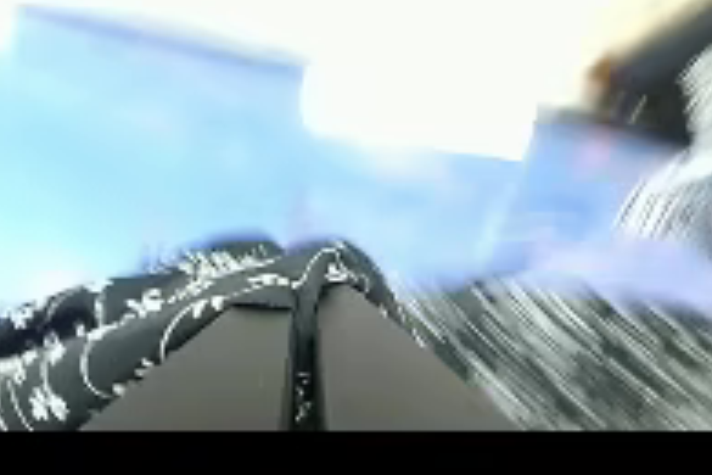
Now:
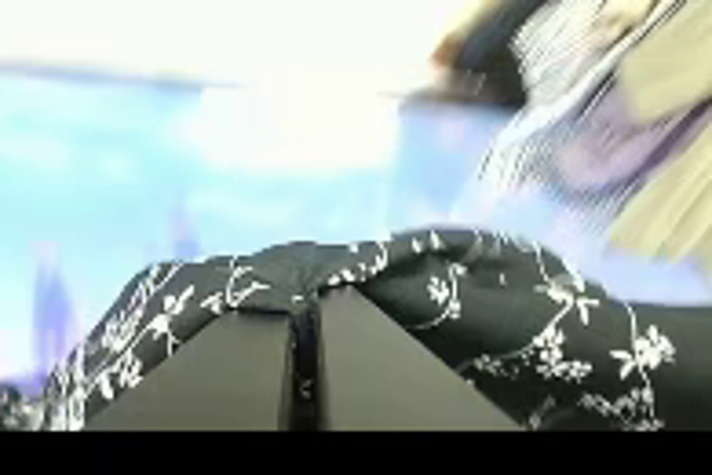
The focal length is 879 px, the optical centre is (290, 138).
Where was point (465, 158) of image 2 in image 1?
[608, 193]
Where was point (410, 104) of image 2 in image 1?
[549, 120]
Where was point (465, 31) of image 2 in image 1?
[628, 49]
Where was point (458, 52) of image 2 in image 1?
[616, 71]
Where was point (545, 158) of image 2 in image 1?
[699, 212]
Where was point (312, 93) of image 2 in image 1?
[449, 98]
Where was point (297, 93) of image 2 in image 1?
[433, 97]
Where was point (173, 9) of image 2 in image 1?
out of view
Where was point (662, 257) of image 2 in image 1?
out of view
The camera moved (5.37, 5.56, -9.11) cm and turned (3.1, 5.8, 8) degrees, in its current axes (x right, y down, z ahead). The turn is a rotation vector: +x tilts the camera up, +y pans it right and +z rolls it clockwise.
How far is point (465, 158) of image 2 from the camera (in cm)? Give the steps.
Same point in image 1: (608, 193)
Lens distortion: small
Without the rotation = (608, 193) rotated by (-3.1, -5.8, -8) degrees = (519, 201)
Disparity in x = 519 - 465 = 54 px
Pixels from centre = 519 - 290 = 229 px
Depth = (focal length * move right - pixels from centre * move ahead) / disparity = (879 * 5.37 - 229 * (-9.11)) / 54 = (4720.23 - (-2086.19)) / 54 = 6806.42 / 54 = 126.0 cm
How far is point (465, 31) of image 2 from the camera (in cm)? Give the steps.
Same point in image 1: (628, 49)
Lens distortion: small
Without the rotation = (628, 49) rotated by (-3.1, -5.8, -8) degrees = (517, 60)
Disparity in x = 517 - 465 = 52 px
Pixels from centre = 517 - 290 = 227 px
Depth = (focal length * move right - pixels from centre * move ahead) / disparity = (879 * 5.37 - 227 * (-9.11)) / 52 = (4720.23 - (-2067.97)) / 52 = 6788.2 / 52 = 130.5 cm
